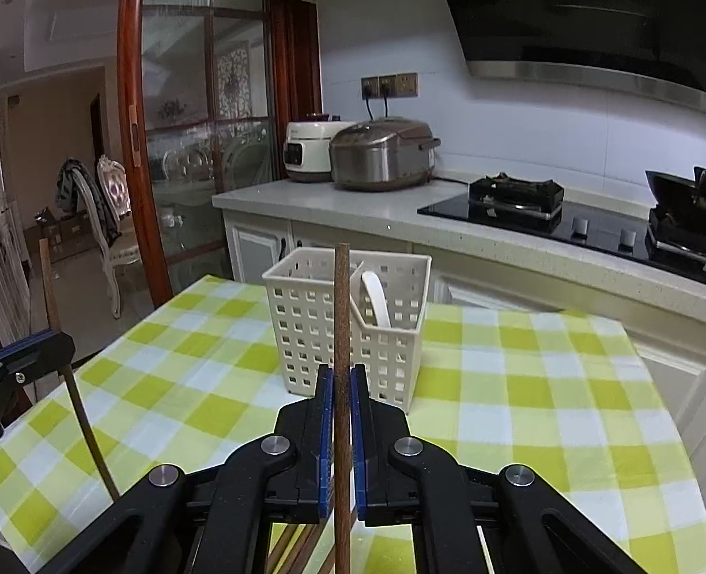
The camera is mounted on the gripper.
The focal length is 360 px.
**Question:** Estimate the depth separation of the spot at pixel x=127, y=359 relative to the white spoon at x=377, y=295. Round it.
**Answer:** 8cm

**Question:** How far into the scene is the spot at pixel x=289, y=56, counting from the camera? Round it.
**Answer:** 134cm

**Question:** Range to the spot at pixel x=211, y=108? Round it.
**Answer:** 121cm

